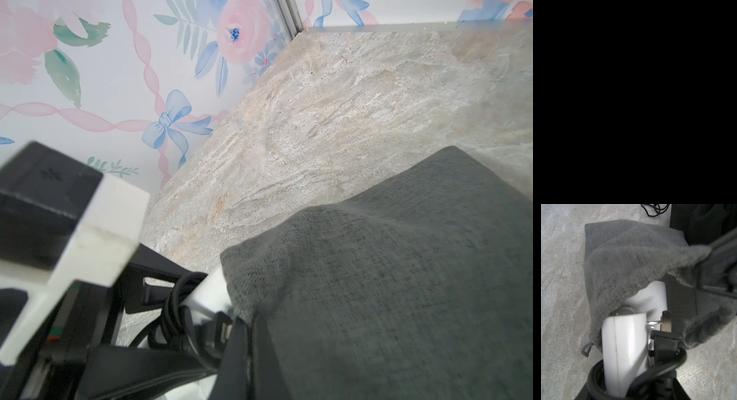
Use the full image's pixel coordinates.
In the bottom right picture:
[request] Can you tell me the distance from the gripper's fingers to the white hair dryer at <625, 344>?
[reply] ~0.041 m
